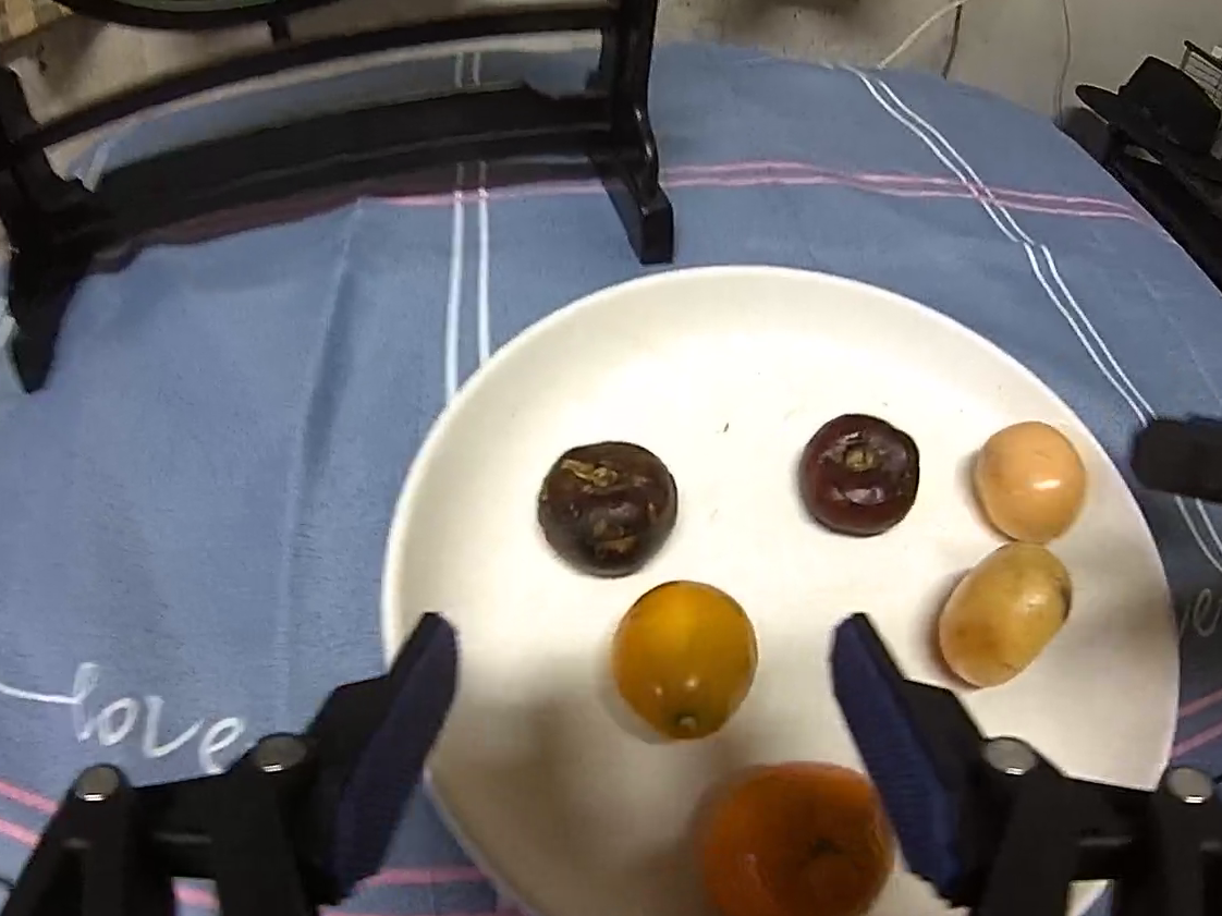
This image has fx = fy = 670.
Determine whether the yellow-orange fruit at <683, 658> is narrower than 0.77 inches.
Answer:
No
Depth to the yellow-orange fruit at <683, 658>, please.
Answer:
5.9 inches
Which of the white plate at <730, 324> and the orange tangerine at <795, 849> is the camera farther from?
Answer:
The white plate
